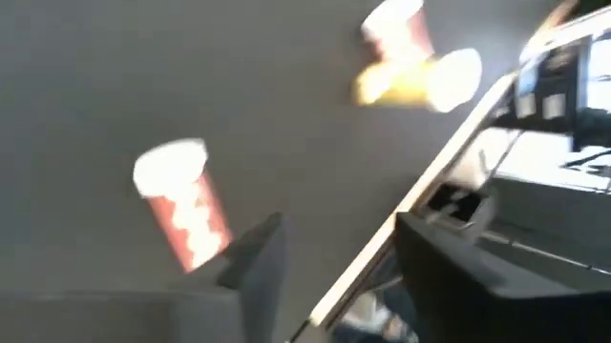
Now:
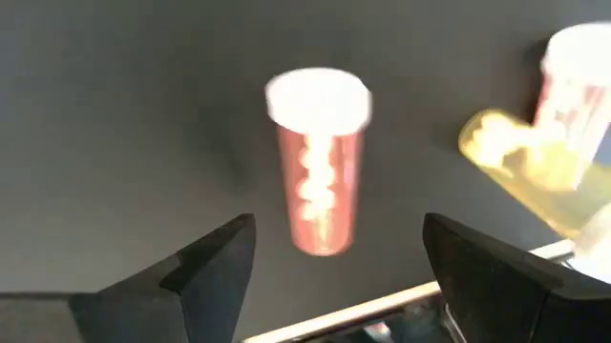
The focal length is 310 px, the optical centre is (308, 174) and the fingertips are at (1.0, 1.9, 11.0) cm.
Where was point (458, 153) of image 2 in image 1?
[357, 103]
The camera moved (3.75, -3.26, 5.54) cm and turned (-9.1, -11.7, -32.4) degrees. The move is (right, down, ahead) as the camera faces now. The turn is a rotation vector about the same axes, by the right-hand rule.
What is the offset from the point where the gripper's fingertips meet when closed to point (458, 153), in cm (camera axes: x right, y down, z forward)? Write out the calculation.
Same point in image 1: (357, 103)
Lens distortion: small
With the camera's turn undone = (357, 103) rotated by (9.1, 11.7, 32.4) degrees = (475, 106)
Shift in y = 106 - 153 = -47 px
Pixels from centre = 106 - 174 = -68 px
Depth = (focal length * move down - pixels from centre * move ahead) / shift = (310 * (-3.26) - (-68) * 5.54) / (-47) = (-1010.6 - (-376.72)) / (-47) = -633.88 / (-47) = 13.5 cm
Right of the camera = (x - centre x) * depth / focal length = (458 - 308) * 13.5 / 310 = 6.5 cm
Down from the camera = (y - centre y) * depth / focal length = (153 - 174) * 13.5 / 310 = -0.9 cm
Offset = (right, down, depth) - fingertips = (6.5, -0.9, 13.5) - (1.0, 1.9, 11.0) = (5.5, -2.8, 2.5) cm
Is that point where the fingertips would close? no
